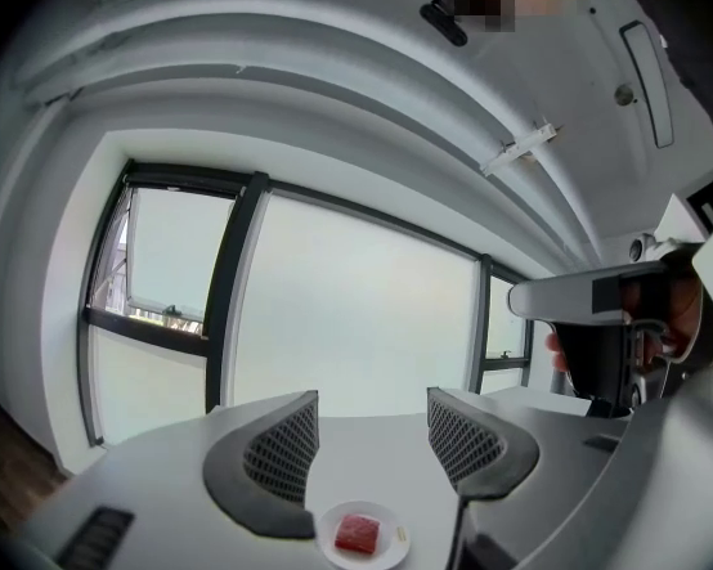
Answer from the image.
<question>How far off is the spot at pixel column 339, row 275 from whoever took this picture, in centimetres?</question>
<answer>105.5 centimetres</answer>
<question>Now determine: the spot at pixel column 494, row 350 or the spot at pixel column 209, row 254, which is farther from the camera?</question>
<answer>the spot at pixel column 494, row 350</answer>
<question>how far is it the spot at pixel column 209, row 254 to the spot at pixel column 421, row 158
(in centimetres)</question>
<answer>119.6 centimetres</answer>
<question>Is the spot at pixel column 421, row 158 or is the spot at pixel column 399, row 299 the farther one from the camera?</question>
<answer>the spot at pixel column 399, row 299</answer>
